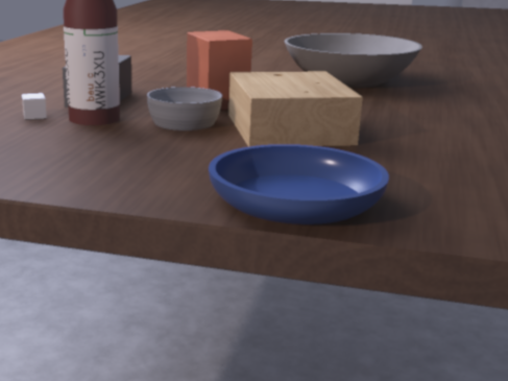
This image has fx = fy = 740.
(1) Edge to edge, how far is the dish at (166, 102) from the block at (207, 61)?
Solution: 0.013 metres.
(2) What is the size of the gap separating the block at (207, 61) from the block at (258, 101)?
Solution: 0.017 metres.
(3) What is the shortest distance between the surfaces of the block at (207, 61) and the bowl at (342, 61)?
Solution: 0.095 metres.
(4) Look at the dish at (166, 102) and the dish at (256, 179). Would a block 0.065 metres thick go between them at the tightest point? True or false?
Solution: True.
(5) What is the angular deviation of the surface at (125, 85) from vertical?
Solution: 0 deg.
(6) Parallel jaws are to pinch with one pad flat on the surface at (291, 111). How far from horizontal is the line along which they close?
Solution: 0 deg.
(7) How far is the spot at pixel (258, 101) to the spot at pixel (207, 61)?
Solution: 0.130 metres.
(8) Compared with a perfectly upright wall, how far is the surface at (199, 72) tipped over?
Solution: 0 deg.
